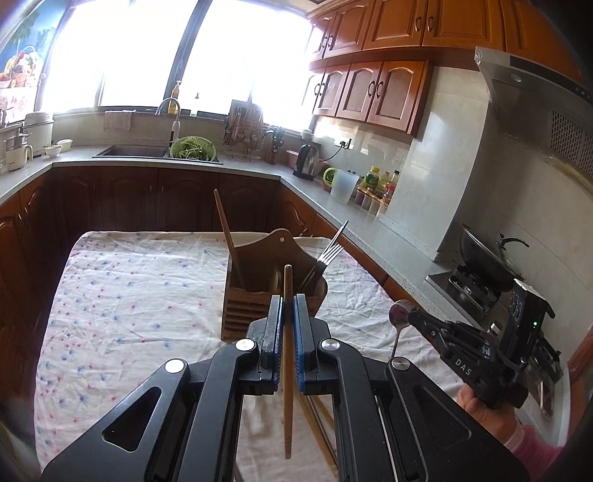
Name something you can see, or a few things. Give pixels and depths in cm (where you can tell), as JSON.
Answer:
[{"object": "wooden chopstick", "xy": [288, 371]}, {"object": "wooden utensil holder", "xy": [272, 282], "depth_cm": 34.3}, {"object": "white flowered cloth", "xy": [141, 297], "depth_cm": 36.3}]

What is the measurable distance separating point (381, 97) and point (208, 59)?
4.570ft

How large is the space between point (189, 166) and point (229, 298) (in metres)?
1.027

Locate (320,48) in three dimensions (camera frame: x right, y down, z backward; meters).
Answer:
(0.256, -1.430, -1.210)

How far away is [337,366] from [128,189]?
4.351 feet

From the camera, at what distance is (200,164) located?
1.131 meters

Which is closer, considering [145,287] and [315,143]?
[145,287]

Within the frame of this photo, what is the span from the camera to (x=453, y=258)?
858mm

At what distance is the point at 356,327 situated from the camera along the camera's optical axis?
45.7 cm

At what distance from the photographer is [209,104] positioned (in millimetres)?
1537

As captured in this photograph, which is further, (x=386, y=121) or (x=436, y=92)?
(x=386, y=121)

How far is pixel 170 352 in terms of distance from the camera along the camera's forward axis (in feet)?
0.953

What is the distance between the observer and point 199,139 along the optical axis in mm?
1347

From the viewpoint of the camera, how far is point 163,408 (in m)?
0.046

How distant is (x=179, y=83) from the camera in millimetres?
1247

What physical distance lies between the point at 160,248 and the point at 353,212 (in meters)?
0.866

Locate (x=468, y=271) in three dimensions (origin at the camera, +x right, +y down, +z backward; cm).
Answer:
(65.2, 9.9, -61.5)
